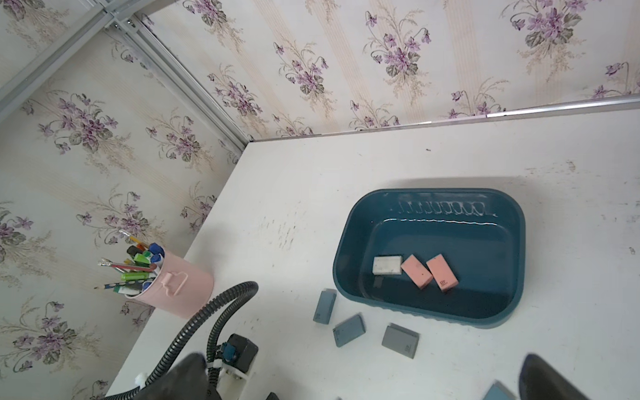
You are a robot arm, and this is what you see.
- Is the distance from the camera to pixel (453, 197) smaller than the distance from the camera to pixel (264, 51)?
- Yes
- Is the distance from the camera to pixel (510, 142) smaller than the distance from the camera to pixel (192, 168)?
- Yes
- Is the distance from the camera to pixel (442, 166) smaller than the distance from the camera to pixel (98, 88)?
- Yes
- Is the gap between the camera and pixel (504, 289) smaller than 600 millimeters?
- Yes
